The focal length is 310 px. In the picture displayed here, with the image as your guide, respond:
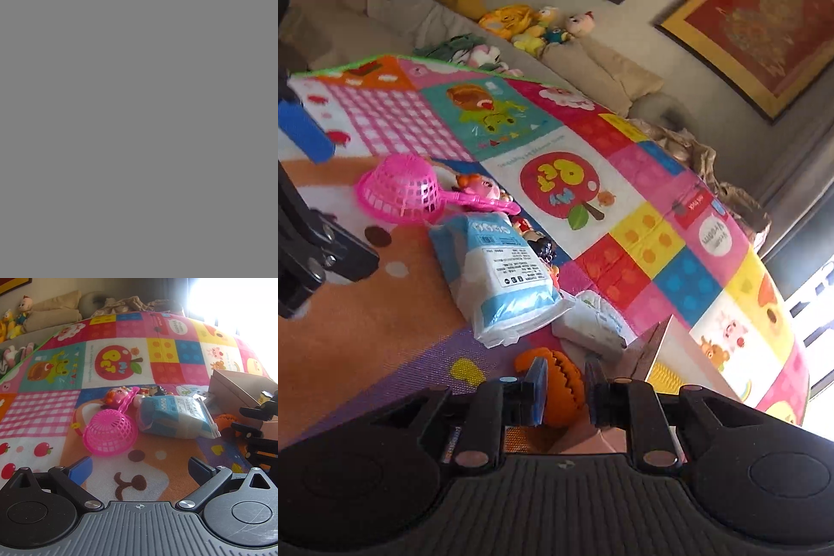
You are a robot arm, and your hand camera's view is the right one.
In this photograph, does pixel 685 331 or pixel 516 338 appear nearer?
pixel 516 338

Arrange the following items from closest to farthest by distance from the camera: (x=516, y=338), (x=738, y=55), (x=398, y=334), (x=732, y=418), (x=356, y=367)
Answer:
(x=732, y=418) < (x=356, y=367) < (x=398, y=334) < (x=516, y=338) < (x=738, y=55)

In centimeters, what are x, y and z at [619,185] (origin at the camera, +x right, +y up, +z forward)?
(10.6, 15.6, 51.4)

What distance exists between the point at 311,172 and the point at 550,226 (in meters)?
0.322

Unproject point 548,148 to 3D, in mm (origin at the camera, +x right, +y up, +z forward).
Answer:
(-14, 221, 510)

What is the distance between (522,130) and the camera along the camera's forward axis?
1.682 feet

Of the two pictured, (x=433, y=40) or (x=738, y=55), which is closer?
(x=738, y=55)

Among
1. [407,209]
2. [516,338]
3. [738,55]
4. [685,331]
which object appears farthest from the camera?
[738,55]

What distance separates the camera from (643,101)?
112.1cm

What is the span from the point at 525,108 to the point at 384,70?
0.279 m

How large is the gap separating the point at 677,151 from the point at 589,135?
35.8 cm

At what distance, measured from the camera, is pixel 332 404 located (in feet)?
0.374

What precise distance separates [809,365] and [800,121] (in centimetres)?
112.5

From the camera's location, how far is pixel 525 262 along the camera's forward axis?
23.5cm

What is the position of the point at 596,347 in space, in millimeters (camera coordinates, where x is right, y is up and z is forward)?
(37, -64, 288)

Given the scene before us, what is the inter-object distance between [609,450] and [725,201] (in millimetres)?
825

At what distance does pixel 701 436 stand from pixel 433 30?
187.4 centimetres

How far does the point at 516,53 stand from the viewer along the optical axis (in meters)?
1.128

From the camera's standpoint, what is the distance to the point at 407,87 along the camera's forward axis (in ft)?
1.432

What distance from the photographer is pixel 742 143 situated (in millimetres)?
1107

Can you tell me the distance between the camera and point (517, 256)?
0.234m

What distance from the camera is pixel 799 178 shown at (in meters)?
0.687

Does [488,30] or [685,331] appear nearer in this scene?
[685,331]
